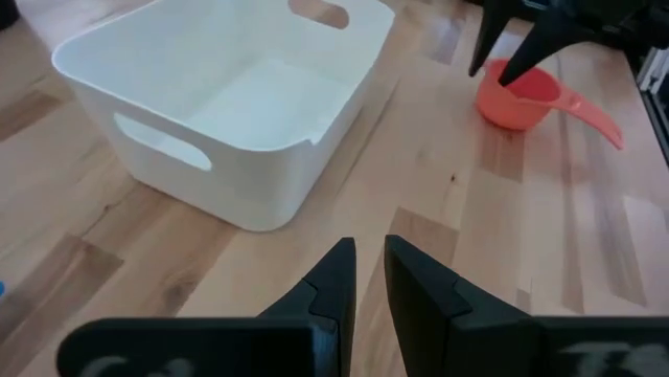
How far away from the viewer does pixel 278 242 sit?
21.8cm

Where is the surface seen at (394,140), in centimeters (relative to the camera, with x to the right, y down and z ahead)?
(5.2, -4.7, 30.9)

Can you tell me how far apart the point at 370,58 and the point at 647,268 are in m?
0.275

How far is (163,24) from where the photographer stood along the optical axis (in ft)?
0.746

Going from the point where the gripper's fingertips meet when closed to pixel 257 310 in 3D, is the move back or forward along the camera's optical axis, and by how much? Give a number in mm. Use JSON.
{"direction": "forward", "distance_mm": 78}

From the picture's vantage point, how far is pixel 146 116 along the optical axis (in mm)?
161

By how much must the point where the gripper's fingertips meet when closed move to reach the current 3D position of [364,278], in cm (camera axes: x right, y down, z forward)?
(0.6, 3.4, 10.2)

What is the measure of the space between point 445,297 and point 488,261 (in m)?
0.194

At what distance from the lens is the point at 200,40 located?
266 mm

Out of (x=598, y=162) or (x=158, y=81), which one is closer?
(x=158, y=81)

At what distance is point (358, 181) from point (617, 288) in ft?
0.661

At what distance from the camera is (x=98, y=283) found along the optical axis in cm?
18.3

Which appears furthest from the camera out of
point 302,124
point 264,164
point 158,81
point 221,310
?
point 302,124

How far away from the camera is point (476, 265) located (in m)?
0.233

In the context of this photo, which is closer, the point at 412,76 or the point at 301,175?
the point at 301,175

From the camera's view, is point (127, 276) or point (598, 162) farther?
point (598, 162)

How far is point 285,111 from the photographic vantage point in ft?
1.008

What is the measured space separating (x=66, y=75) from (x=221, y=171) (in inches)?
3.41

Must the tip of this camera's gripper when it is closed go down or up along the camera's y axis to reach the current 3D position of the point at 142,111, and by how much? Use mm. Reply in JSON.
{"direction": "up", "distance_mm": 57}

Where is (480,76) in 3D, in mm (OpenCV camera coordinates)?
(177, -142, 417)

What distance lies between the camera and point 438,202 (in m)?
0.266

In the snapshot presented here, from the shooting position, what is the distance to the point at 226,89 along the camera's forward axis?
0.312 m

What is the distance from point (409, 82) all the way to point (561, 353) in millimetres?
376

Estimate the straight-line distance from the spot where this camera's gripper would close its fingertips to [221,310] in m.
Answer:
0.114

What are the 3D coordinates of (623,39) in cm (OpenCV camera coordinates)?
(45.7, -24.4, 53.6)

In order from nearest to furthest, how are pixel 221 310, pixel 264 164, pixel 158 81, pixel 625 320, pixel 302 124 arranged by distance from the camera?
pixel 625 320, pixel 264 164, pixel 221 310, pixel 158 81, pixel 302 124

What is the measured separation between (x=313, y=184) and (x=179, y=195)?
0.089 m
